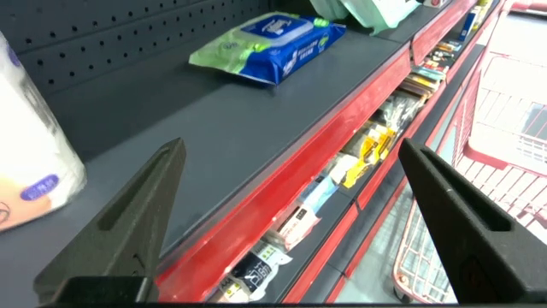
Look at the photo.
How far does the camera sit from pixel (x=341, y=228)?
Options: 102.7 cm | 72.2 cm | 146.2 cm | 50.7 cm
72.2 cm
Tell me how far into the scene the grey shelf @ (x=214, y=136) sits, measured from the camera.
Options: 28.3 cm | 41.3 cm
28.3 cm
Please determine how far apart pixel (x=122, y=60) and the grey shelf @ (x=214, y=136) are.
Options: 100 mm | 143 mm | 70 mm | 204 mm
204 mm
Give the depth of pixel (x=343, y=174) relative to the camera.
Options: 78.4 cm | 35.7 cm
78.4 cm
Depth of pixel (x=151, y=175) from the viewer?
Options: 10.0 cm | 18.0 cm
10.0 cm
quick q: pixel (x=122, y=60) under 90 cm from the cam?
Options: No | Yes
Yes
